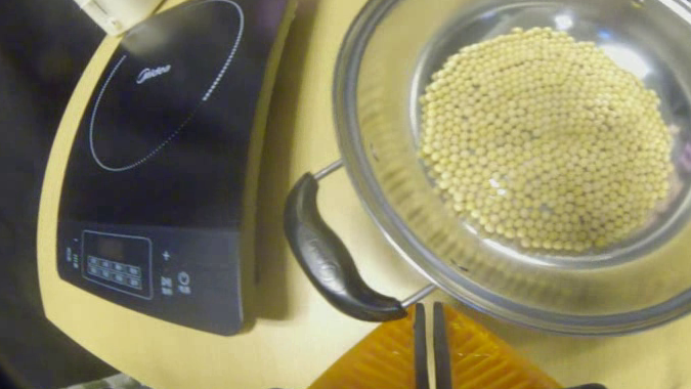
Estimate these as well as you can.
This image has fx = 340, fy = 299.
[request] Depth estimate for the pot at column 556, row 132, please. Answer in centimeters.
[reply] 17.7
[request] Which of the point at column 309, row 357 and the point at column 602, row 276 is at the front, depth-wise?
[reply] point at column 602, row 276
[request] Which is farther out, the point at column 548, row 278 or the point at column 170, row 116?
[reply] point at column 170, row 116
[request] How far back from the lens is the point at column 365, row 88? Answer in centimeters.
[reply] 17.5
[request] Tell me how far it is between the pot at column 556, row 132 and the point at column 309, row 357. Answer in centimeters.
[reply] 24.4
